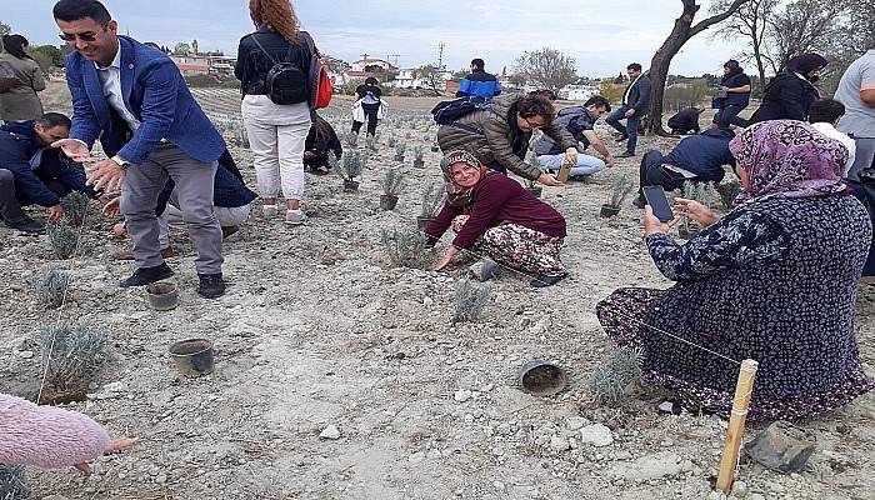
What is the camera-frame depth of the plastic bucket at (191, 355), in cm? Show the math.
Edges: (170, 356), (214, 356)
Physical size across the line of sight ≈ 20.1 cm
Apparent size = 214 - 170 = 44 px
Focal length ≈ 640 px
Depth = focal length × physical size / apparent size = 640 × 20.1 / 44 = 292.4 cm
